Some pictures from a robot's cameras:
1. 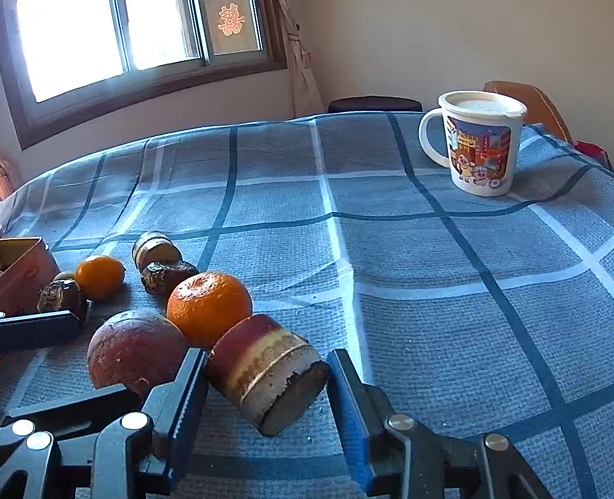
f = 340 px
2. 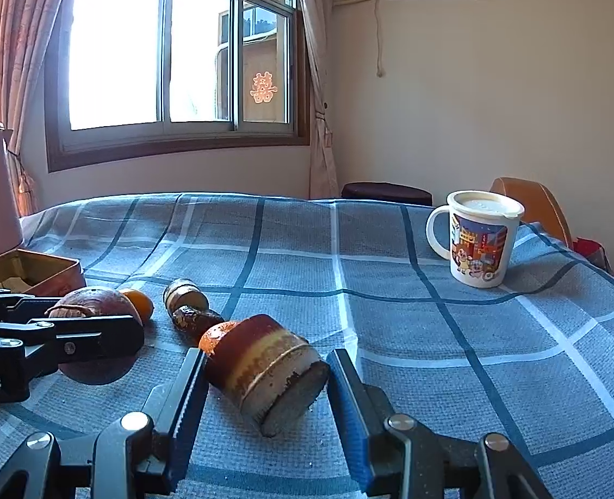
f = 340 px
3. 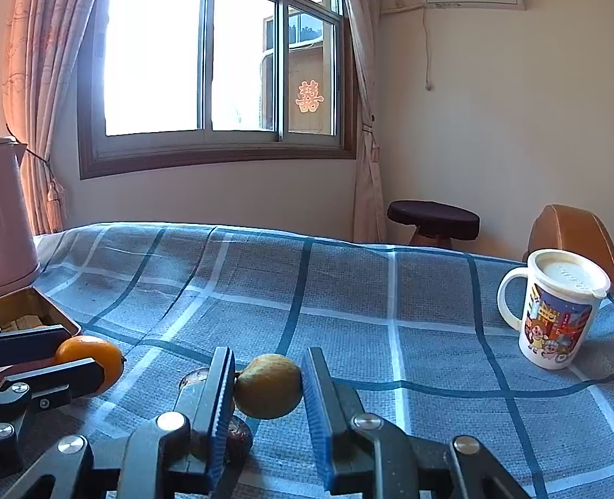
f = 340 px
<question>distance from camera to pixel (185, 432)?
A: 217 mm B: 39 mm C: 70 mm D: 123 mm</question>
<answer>C</answer>
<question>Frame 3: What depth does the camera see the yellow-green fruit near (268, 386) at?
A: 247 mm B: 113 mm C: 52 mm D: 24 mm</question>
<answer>B</answer>
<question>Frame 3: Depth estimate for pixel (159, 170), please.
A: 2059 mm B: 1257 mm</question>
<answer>B</answer>
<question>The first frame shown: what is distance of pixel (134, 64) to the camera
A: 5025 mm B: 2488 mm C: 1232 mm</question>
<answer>C</answer>
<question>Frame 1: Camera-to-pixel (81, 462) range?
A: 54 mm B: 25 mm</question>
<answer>A</answer>
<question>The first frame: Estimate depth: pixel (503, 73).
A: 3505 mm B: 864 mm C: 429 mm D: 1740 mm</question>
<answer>D</answer>
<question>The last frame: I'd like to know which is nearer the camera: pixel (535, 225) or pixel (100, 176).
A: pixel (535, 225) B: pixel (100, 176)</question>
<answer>B</answer>
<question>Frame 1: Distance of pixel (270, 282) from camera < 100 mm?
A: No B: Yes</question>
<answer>A</answer>
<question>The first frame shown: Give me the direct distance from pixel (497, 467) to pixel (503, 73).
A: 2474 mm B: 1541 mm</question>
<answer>A</answer>
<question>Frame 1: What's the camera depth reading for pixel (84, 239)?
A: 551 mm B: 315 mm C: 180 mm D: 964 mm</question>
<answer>B</answer>
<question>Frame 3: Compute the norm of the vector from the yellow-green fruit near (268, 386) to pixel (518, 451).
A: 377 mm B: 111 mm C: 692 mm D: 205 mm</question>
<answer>D</answer>
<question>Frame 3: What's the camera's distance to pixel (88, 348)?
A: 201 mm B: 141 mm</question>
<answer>B</answer>
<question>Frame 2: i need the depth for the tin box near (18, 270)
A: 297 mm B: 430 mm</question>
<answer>A</answer>
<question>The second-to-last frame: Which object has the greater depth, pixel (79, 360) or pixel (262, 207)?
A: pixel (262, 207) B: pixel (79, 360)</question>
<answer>A</answer>
